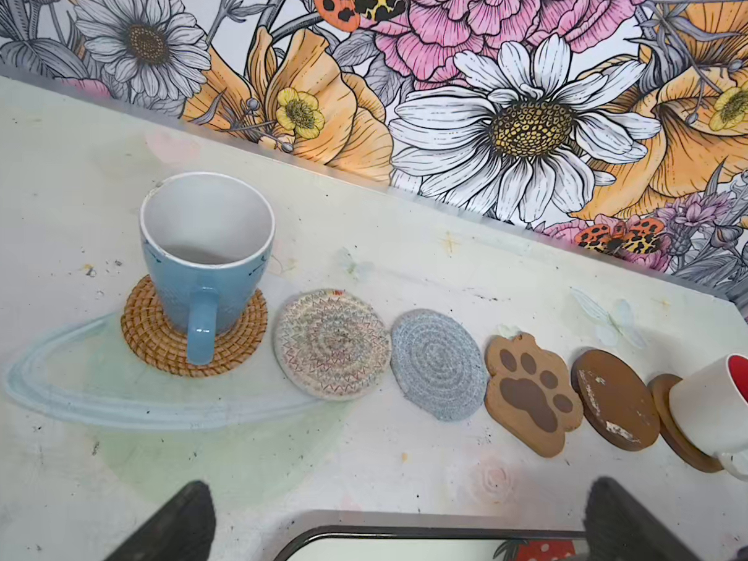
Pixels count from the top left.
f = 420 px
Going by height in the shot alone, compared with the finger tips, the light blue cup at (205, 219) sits higher.
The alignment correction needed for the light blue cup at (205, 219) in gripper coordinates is 14.5 cm left and 2.2 cm down.
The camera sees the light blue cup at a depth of 31.5 cm.
